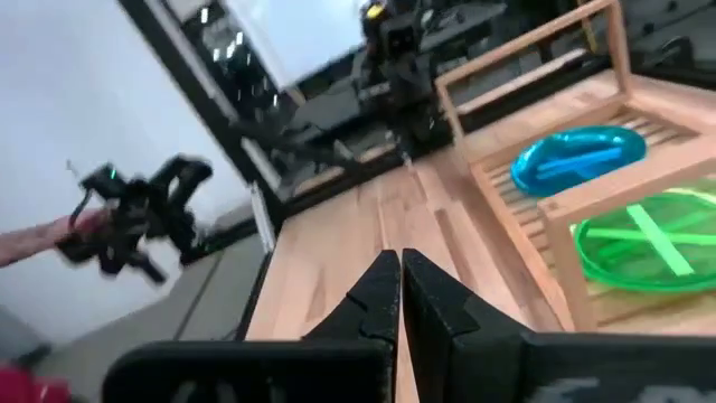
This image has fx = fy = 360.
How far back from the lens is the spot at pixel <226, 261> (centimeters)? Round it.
80 cm
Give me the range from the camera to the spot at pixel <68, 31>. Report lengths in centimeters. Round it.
243 cm
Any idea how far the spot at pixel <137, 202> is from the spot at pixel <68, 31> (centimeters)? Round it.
257 cm
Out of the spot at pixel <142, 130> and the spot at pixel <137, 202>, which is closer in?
the spot at pixel <137, 202>
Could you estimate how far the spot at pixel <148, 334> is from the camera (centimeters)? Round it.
265 cm
